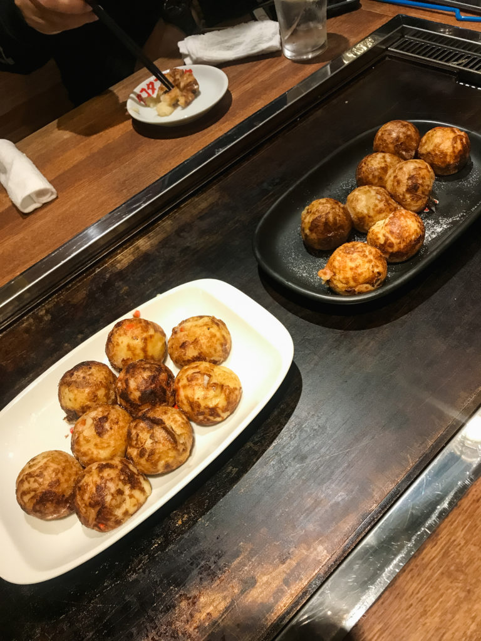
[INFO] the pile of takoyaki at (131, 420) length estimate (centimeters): 16.6
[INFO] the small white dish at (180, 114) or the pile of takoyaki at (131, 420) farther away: small white dish
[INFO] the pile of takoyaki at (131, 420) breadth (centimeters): 9.1
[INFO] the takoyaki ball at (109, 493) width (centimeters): 4.5
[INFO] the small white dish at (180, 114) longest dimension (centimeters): 10.1
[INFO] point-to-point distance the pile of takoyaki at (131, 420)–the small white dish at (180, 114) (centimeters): 33.7
